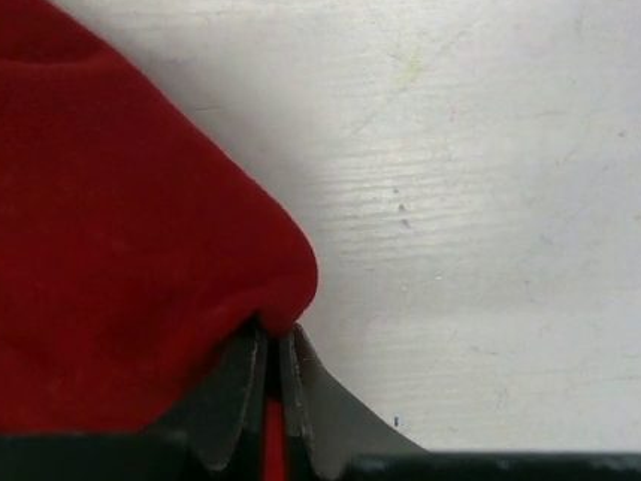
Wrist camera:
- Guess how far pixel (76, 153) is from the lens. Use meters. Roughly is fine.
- Roughly 0.14 meters.
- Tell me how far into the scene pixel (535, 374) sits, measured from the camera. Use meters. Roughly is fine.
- Roughly 0.20 meters.
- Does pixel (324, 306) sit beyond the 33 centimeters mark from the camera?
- No.
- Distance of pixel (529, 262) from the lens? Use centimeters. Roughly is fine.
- Roughly 19 centimeters.
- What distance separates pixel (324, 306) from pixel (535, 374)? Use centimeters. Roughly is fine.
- Roughly 8 centimeters.
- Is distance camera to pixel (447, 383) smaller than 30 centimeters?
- Yes.
